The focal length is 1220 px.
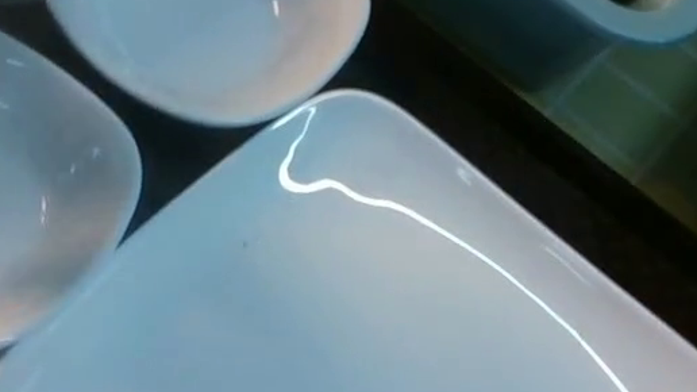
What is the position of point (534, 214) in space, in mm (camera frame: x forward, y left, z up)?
(483, -72, -7)

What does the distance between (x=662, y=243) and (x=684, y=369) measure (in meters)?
0.050

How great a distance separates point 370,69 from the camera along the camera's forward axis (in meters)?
0.501

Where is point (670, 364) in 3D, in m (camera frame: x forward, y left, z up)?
(0.461, -0.118, -0.062)

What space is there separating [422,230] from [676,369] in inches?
4.15

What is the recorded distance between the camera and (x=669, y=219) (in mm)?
481

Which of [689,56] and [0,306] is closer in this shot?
[0,306]

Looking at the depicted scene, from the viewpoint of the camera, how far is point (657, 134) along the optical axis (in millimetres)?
522

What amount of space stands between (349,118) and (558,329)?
0.113m

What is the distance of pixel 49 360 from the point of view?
0.411 meters

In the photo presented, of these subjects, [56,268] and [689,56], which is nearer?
[56,268]

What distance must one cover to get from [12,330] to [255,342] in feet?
0.281

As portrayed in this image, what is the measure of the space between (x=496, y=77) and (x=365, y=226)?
88 mm

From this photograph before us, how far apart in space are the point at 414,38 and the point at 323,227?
0.096m

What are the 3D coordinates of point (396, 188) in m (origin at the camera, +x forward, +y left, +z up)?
(0.474, -0.018, 0.003)

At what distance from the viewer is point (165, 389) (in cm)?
41.9

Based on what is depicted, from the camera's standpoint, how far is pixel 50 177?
450mm

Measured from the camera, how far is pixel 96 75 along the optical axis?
47.9 cm

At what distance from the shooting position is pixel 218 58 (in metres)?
0.486

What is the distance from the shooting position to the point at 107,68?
467mm
